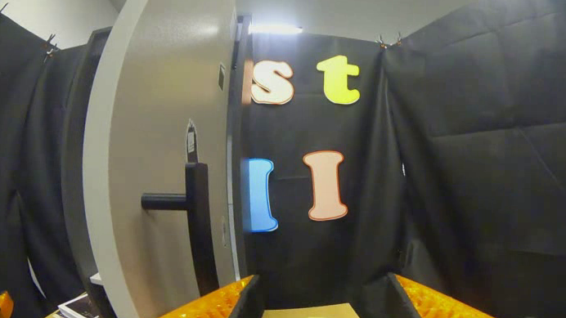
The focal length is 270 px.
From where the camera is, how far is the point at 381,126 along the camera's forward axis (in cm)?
99.9

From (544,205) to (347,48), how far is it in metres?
1.027

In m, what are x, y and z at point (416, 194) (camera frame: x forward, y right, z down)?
(0.850, 0.486, 0.145)

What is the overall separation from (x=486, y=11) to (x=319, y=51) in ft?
2.316

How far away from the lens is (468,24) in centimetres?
57.4

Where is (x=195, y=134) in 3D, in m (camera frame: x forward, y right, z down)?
(0.243, -0.086, -0.027)

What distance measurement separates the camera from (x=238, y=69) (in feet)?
1.368

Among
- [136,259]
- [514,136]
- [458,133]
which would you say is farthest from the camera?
[458,133]

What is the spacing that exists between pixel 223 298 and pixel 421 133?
2.894ft

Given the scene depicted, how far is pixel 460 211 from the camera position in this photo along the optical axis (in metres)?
0.624

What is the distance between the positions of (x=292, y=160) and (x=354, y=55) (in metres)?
0.614

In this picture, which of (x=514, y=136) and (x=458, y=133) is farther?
(x=458, y=133)

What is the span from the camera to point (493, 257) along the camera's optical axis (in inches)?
18.89

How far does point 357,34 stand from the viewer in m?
1.081

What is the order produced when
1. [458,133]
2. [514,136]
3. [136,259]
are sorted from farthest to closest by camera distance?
[458,133], [514,136], [136,259]

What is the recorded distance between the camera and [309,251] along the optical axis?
92.1 centimetres

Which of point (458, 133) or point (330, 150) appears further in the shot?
point (330, 150)

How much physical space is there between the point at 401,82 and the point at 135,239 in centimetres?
105.2

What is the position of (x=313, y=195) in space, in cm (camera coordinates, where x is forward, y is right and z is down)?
(94.3, 11.2, 15.4)

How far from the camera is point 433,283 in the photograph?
0.715m

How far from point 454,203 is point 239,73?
713 mm

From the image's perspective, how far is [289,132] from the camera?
960mm

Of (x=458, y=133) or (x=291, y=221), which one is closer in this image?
(x=458, y=133)
